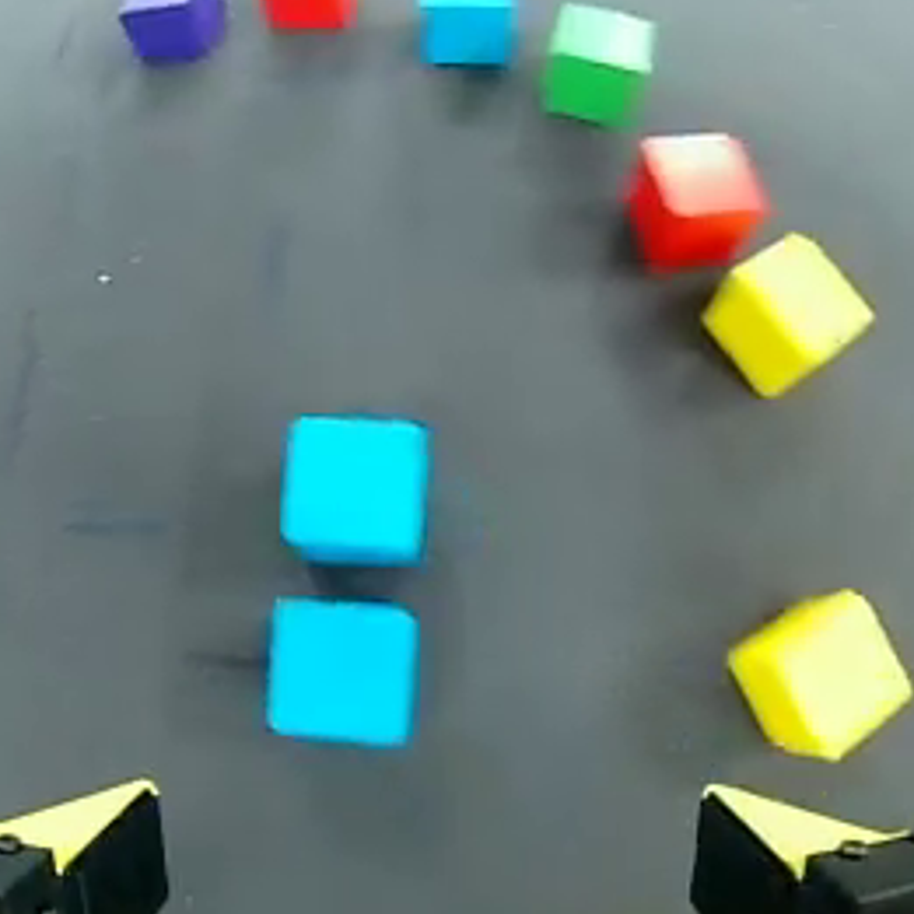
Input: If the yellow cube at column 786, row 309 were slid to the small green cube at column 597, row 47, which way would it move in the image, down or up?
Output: up
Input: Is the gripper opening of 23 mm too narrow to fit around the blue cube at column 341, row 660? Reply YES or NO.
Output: YES
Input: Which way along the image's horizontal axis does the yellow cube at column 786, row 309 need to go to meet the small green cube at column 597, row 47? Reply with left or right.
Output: left
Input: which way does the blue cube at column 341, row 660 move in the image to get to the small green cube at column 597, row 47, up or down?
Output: up
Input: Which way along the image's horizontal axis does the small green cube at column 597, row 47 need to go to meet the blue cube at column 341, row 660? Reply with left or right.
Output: left
